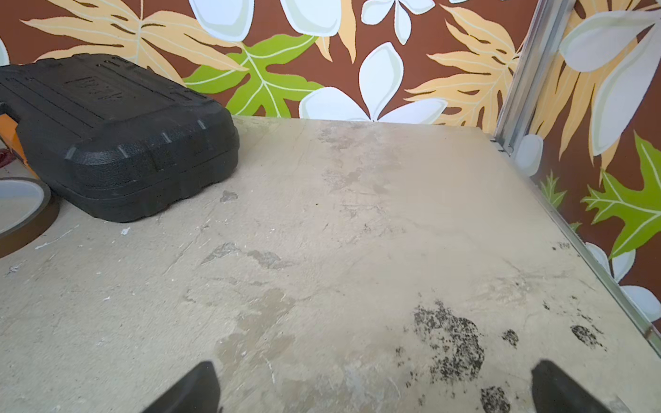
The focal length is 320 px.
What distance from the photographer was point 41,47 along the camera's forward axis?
44.6 cm

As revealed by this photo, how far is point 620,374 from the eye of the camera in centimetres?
19.4

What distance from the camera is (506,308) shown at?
233 millimetres

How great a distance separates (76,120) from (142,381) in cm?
20.8

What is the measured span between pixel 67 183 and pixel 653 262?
0.521m

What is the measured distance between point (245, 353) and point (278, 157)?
0.226 m

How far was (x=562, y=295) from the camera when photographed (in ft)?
0.790

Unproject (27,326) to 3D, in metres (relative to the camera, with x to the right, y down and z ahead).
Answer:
(-0.188, 0.070, 0.230)

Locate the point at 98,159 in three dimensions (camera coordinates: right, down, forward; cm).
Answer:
(-16.9, -3.3, 26.1)

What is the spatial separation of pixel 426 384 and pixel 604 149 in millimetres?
329

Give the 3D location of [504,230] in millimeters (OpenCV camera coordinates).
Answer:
(176, 23, 299)

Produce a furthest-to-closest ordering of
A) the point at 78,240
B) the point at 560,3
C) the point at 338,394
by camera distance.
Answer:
the point at 560,3
the point at 78,240
the point at 338,394

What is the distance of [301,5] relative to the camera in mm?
406

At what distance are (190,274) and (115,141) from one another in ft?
0.368

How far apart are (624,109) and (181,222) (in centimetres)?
45.7

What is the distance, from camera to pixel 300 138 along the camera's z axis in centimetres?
42.7

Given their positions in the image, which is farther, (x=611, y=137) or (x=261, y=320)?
(x=611, y=137)

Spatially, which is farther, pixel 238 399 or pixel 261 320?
pixel 261 320

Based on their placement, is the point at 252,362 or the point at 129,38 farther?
the point at 129,38

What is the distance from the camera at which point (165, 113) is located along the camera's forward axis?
305 millimetres

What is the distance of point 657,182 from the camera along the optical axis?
263 millimetres

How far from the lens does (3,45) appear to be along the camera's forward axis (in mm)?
445

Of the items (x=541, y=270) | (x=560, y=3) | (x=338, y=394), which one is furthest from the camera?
(x=560, y=3)
